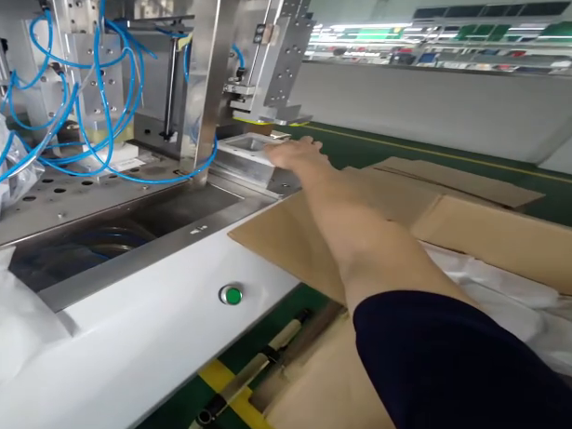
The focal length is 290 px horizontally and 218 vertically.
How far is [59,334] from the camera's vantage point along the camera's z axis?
0.785 ft

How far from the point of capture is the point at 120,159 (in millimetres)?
477

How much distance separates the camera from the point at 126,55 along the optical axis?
373 mm

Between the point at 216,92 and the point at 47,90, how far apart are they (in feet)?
0.97

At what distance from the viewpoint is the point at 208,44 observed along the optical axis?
35.0 centimetres

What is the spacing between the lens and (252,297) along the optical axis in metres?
0.44

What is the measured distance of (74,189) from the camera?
39.3cm

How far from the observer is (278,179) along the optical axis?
0.64m

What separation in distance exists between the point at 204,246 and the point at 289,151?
26.3cm

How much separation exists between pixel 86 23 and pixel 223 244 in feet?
1.64

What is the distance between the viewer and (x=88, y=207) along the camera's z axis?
1.196 ft

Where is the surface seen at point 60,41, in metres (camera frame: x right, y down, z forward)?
(-0.308, -0.342, 0.311)

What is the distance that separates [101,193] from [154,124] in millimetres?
486

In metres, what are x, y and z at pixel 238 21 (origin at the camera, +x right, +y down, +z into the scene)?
(-0.060, -0.412, 0.444)

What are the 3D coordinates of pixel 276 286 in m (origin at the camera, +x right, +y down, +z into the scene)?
(-0.017, 0.142, 0.492)

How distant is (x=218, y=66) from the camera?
0.39 metres
